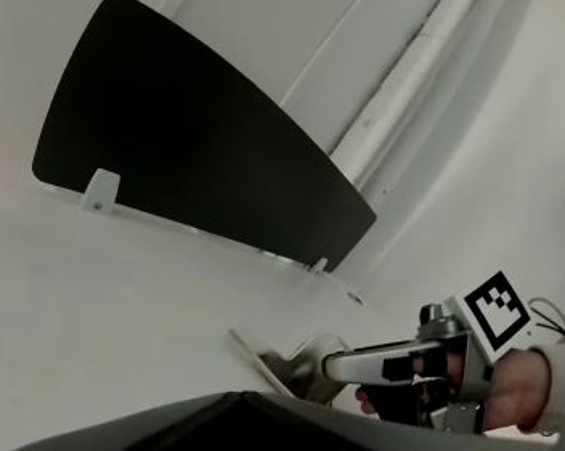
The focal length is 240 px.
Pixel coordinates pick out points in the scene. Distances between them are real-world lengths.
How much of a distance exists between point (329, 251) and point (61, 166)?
671mm

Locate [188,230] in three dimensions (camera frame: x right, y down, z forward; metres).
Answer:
(-0.172, 0.005, 0.427)

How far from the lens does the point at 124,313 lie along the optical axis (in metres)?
0.186

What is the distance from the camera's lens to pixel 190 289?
0.944ft

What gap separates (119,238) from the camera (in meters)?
0.273

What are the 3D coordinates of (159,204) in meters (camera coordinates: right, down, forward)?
(-0.185, -0.038, 0.345)

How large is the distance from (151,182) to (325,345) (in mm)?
314

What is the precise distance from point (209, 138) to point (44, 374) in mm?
340

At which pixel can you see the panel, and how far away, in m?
[193, 132], 0.324 m

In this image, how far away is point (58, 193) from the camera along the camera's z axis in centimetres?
25.7

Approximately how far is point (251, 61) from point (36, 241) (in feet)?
1.486

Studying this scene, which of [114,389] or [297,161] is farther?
[297,161]

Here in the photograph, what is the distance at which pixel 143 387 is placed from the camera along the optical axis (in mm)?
139

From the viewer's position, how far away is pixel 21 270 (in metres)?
0.138

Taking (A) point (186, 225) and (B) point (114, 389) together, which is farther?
(A) point (186, 225)

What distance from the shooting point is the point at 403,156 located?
0.833 meters

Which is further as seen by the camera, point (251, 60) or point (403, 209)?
point (403, 209)

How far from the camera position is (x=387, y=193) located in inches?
33.83
